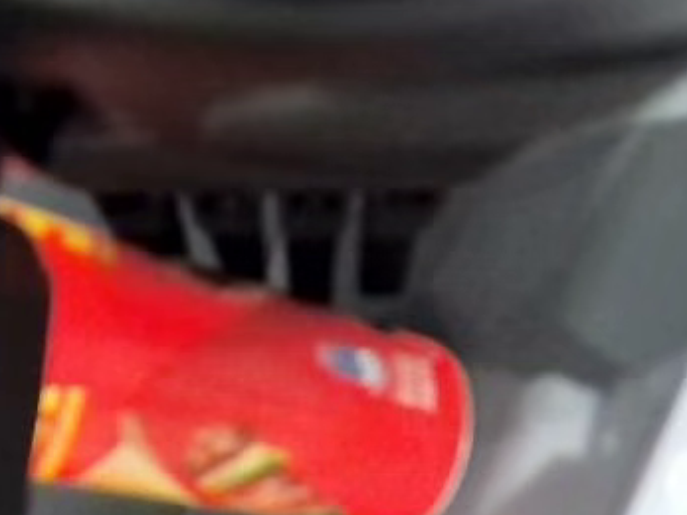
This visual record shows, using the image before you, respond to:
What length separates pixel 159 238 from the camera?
0.481 ft

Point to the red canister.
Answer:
(246,401)

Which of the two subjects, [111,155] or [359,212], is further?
[359,212]

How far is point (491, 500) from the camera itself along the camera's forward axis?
155mm

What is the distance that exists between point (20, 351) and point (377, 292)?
0.089 metres

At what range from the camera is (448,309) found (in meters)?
0.192

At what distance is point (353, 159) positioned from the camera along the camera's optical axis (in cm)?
6.8

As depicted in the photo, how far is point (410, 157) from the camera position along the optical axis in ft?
0.225

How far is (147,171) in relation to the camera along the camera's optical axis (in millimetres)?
72

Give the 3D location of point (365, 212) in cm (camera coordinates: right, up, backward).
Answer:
(0.4, 0.9, -12.0)

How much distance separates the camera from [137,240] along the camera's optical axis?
0.473ft

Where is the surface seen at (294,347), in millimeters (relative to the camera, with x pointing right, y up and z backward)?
(-13, -23, -150)

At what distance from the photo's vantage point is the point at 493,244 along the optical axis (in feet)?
0.591

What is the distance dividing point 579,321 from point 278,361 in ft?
0.237

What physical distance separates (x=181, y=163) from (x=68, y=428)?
86mm

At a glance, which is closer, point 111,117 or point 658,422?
point 111,117
